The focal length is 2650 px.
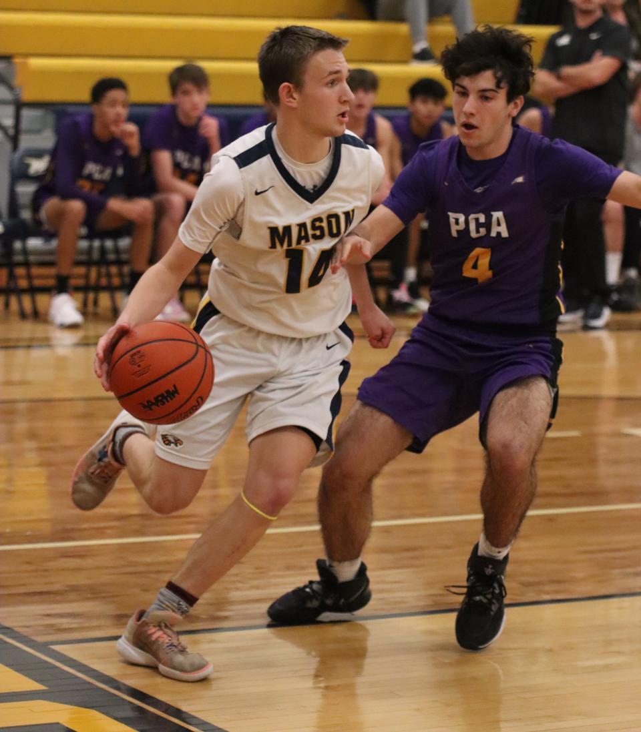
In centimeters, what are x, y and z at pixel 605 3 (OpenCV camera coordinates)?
(223, -284, 2073)

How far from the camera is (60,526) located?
9.30 meters

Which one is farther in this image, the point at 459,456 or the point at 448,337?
the point at 459,456

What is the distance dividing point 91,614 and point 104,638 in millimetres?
371

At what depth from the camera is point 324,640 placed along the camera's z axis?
7332mm

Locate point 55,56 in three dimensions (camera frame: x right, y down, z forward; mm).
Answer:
(-2150, -2517, 21500)

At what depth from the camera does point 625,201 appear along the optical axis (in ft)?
24.6

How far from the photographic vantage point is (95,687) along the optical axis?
21.2 ft

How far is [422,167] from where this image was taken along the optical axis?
783 centimetres

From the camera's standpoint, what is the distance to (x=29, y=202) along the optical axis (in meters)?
20.5

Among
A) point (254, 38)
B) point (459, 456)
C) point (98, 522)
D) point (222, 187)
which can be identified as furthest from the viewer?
point (254, 38)

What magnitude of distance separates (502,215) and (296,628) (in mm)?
1319

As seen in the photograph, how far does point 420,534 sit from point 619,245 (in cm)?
1097

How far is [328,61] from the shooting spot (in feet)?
23.2

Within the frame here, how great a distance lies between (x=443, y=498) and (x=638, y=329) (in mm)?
8883

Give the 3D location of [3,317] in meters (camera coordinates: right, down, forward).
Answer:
(-2.29, -0.35, 19.08)

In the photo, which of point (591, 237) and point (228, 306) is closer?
point (228, 306)

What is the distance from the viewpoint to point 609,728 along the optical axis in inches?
239

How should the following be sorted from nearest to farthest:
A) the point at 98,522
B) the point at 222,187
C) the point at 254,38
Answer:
1. the point at 222,187
2. the point at 98,522
3. the point at 254,38

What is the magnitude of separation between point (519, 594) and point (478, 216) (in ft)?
4.03

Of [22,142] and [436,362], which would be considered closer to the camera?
[436,362]

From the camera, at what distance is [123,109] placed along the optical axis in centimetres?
1812

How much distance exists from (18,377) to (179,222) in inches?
184
